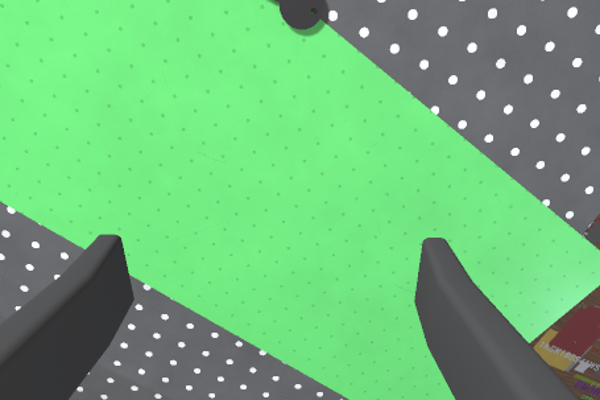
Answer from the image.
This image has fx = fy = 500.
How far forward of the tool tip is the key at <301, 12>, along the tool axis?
About 21.1 cm

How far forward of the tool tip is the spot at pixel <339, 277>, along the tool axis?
About 20.7 cm

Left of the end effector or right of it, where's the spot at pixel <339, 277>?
Right

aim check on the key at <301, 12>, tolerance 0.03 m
Nope

